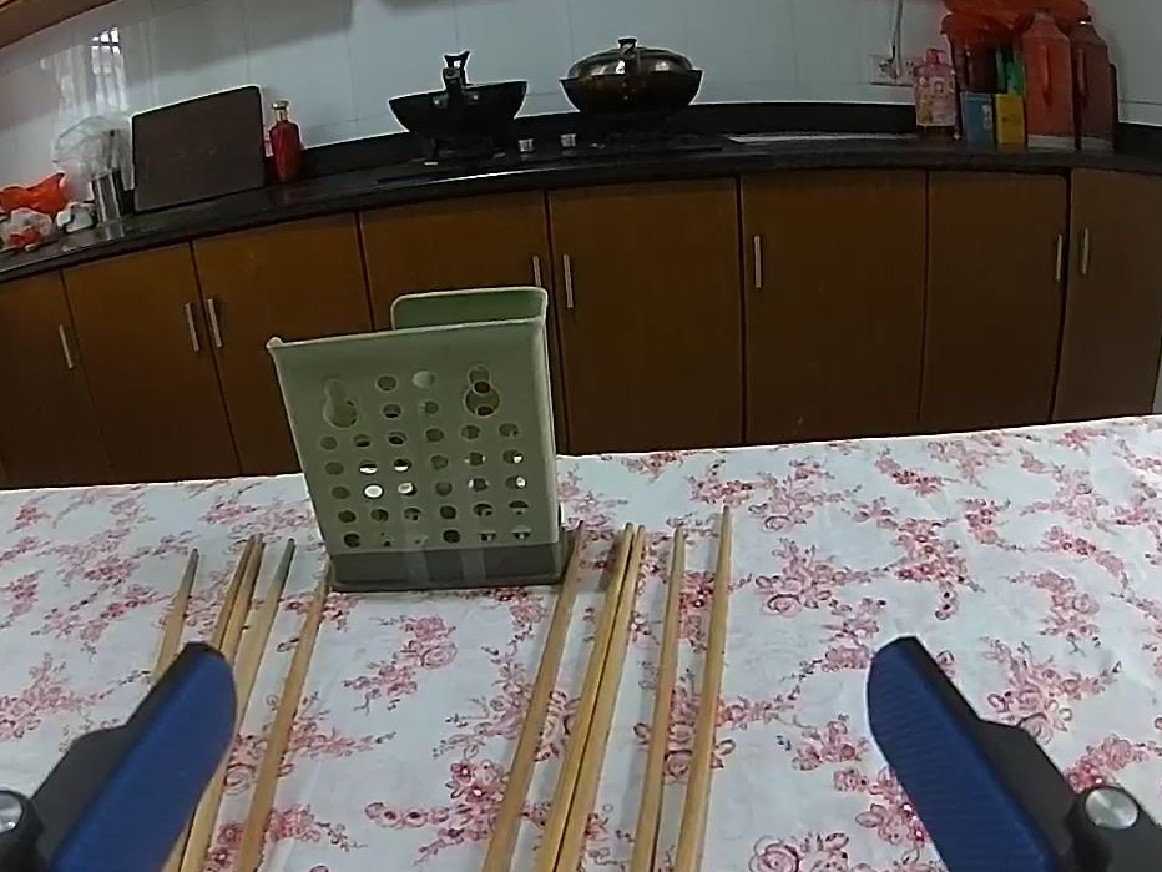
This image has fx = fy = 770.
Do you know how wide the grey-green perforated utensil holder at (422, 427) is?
12.8cm

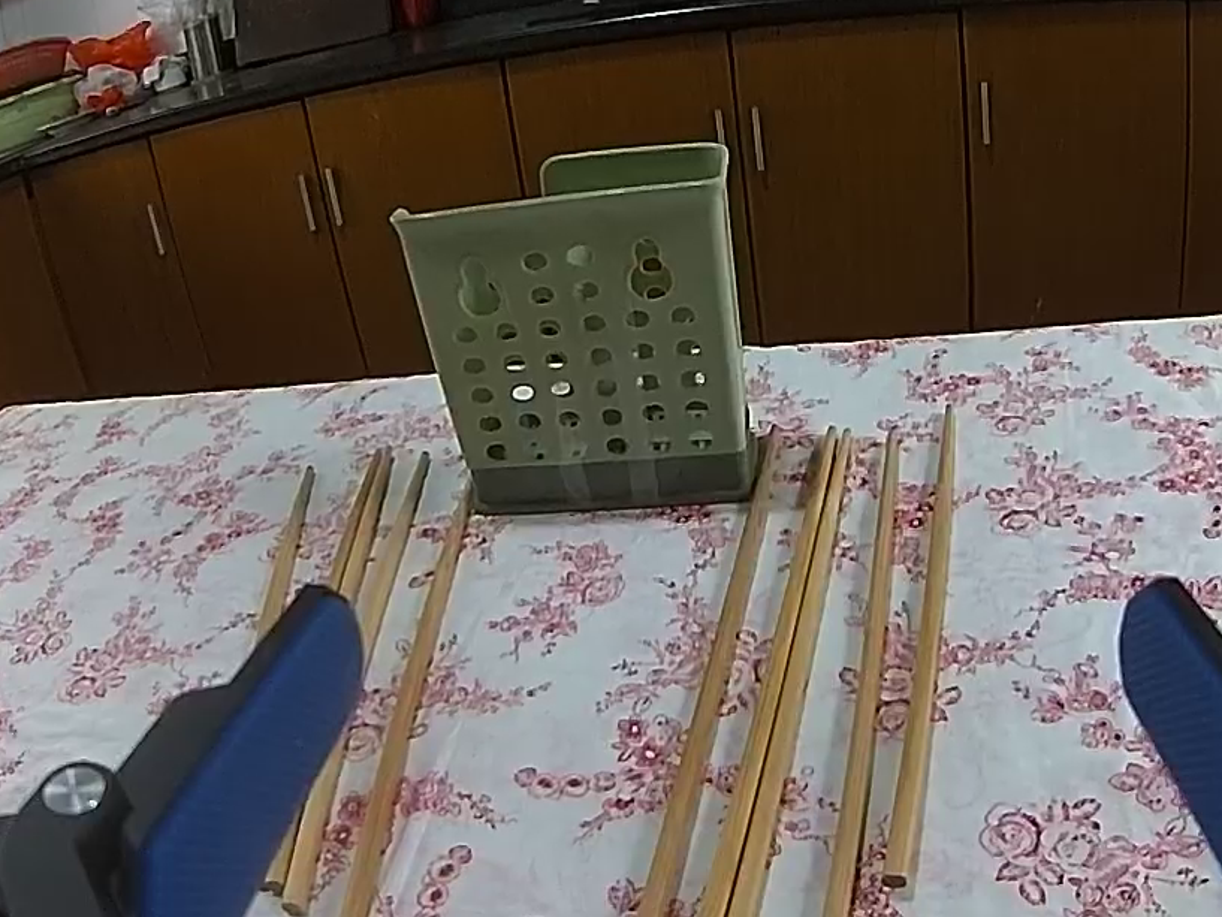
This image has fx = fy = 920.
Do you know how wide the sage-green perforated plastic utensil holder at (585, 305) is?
13.0cm

